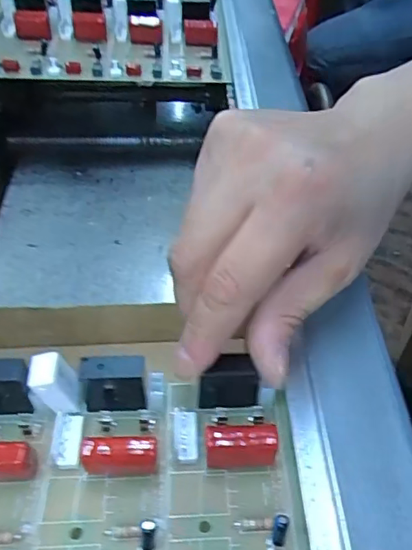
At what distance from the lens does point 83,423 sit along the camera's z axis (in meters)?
0.211

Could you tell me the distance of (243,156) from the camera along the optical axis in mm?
185

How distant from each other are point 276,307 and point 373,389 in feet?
0.184

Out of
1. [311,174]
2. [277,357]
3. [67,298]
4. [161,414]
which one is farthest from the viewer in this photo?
[67,298]

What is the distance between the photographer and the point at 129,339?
0.354 m

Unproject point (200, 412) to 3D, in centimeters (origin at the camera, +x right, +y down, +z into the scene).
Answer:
(-0.2, 5.5, 21.5)

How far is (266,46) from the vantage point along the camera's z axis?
0.427 meters

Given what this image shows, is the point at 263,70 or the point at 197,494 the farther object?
the point at 263,70

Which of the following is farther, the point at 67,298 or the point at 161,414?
the point at 67,298

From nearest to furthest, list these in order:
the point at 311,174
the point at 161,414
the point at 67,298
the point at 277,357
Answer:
the point at 311,174
the point at 277,357
the point at 161,414
the point at 67,298

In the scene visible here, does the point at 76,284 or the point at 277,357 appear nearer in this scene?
the point at 277,357

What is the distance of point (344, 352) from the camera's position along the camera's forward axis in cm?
22.1

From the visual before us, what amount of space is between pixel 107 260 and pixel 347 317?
23.7 centimetres

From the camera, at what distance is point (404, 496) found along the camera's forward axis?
0.184 metres

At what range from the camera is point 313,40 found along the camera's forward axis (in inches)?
70.45

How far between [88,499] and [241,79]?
30.9 centimetres

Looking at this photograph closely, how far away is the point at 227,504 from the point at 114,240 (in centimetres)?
27.9

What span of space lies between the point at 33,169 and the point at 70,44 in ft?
0.385

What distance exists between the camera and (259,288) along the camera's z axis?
18.0 centimetres

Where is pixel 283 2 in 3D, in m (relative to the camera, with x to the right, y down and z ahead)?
(0.189, -0.657, 1.294)

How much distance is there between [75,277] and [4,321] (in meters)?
0.073

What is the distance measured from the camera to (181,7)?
0.451 m

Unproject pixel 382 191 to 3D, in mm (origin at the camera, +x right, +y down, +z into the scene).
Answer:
(61, -29, 184)
